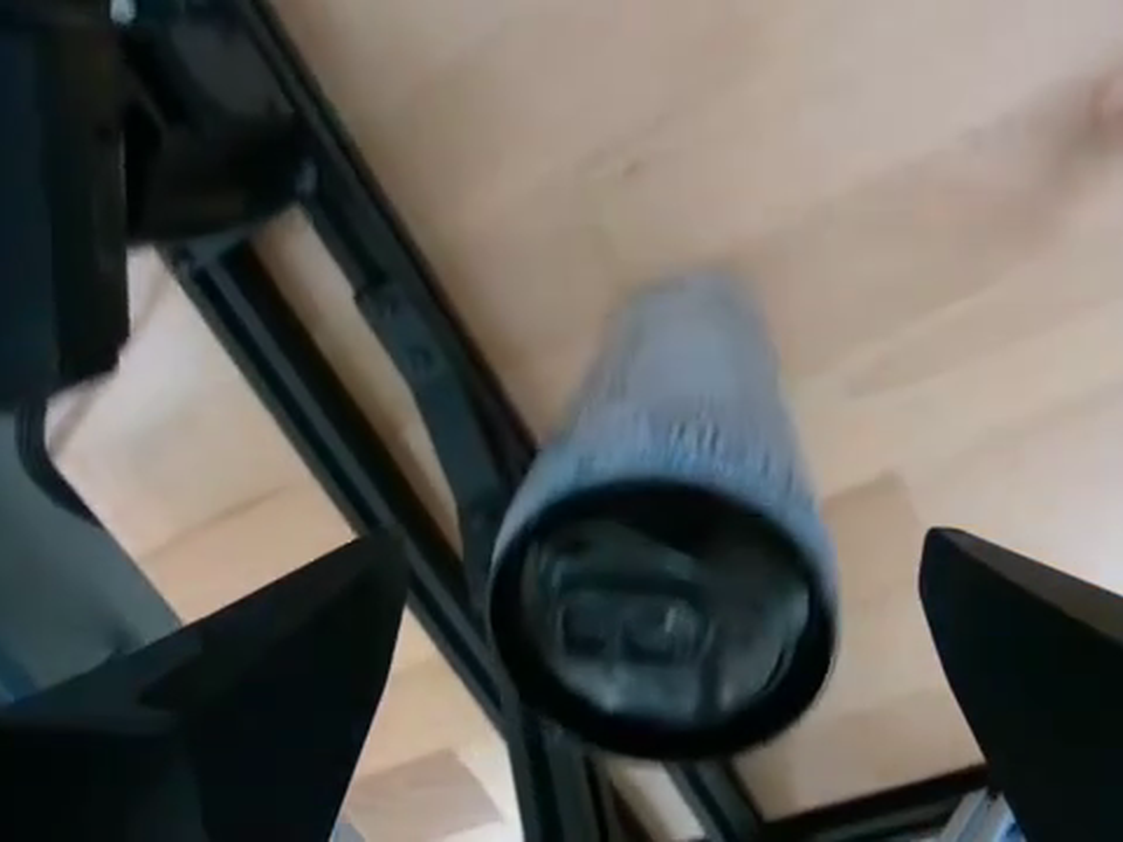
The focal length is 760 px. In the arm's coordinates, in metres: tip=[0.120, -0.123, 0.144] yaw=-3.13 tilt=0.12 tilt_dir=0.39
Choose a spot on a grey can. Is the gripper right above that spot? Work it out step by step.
Grey can: at (660, 468)
Going straight down, the gripper lands at: (655, 510)
Gap right in the picture ≈ 0.001 m
Gap up in the picture ≈ 0.007 m
Picture right, in the arm's axes = (cos(yaw), sin(yaw)) = (cos(-3.13), sin(-3.13)) = (-1.000, -0.012)
Picture up, in the arm's axes = (-sin(yaw), cos(yaw)) = (0.012, -1.000)
Move = gap right × picture right + gap up × picture up = 0.001 × (-1.000, -0.012) + 0.007 × (0.012, -1.000) = (-0.001, -0.007) m
Target = tip + move = (0.120, -0.123) + (-0.001, -0.007) = (0.119, -0.130) m
Length of the move = √((-0.001)² + (-0.007)²) = 0.007 m
Lined up (within 0.02 m)? 0.007 < 0.02, so yes
